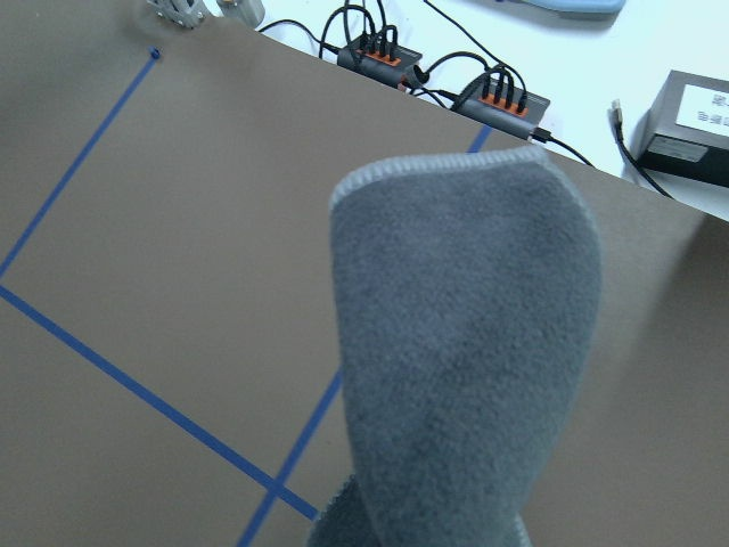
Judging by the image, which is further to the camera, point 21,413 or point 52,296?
point 52,296

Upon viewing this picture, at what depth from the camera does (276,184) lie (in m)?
0.556

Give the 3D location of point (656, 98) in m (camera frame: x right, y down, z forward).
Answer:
(0.320, -0.191, 0.578)

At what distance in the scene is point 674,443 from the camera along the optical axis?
420mm

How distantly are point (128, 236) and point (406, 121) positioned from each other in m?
0.322

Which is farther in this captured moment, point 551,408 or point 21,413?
point 21,413

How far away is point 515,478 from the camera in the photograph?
13.3 centimetres

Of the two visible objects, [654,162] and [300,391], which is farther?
[654,162]

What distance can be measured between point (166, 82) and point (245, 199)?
19.6 centimetres

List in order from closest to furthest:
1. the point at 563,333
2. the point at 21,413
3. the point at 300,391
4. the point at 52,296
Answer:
1. the point at 563,333
2. the point at 300,391
3. the point at 21,413
4. the point at 52,296

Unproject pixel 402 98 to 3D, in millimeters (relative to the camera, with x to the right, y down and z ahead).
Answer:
(39, -184, 561)

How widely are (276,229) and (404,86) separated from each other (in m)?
0.232

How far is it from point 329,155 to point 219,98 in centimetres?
15.8

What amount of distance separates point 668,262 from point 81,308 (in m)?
0.572

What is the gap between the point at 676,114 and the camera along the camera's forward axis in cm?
54.0

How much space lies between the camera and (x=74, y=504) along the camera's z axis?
488 millimetres

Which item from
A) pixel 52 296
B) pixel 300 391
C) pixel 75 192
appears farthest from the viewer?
pixel 75 192

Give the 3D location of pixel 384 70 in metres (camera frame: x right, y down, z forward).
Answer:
(0.021, -0.235, 0.613)

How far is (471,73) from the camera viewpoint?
649mm

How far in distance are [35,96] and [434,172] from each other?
67.9 centimetres

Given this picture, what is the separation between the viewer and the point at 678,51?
24.85 inches

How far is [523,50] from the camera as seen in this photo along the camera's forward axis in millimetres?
661

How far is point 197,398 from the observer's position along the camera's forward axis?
0.499 m
